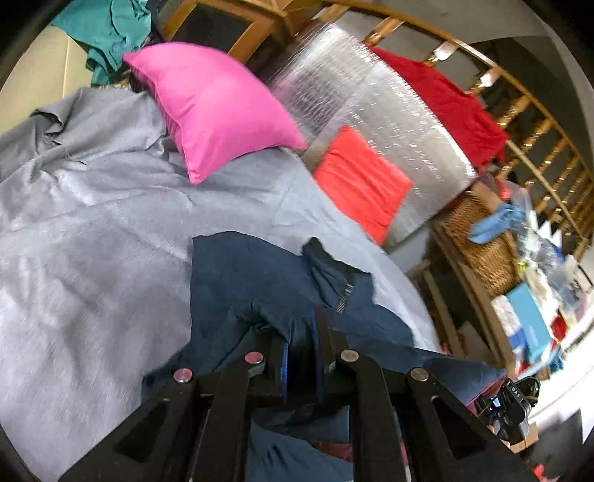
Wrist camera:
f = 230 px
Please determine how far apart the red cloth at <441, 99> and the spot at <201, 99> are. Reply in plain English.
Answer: The red cloth at <441, 99> and the spot at <201, 99> sit about 100 centimeters from each other.
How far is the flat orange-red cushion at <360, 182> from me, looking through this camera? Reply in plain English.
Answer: The depth of the flat orange-red cushion at <360, 182> is 82 centimeters.
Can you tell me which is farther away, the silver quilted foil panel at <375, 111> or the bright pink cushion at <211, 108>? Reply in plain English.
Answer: Of the pair the silver quilted foil panel at <375, 111> and the bright pink cushion at <211, 108>, the one farther out is the silver quilted foil panel.
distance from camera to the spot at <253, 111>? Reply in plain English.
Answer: Along the camera's viewing axis, the spot at <253, 111> is 34 centimeters out.
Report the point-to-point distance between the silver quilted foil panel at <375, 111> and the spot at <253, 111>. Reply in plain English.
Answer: The actual distance between the silver quilted foil panel at <375, 111> and the spot at <253, 111> is close to 68 centimeters.
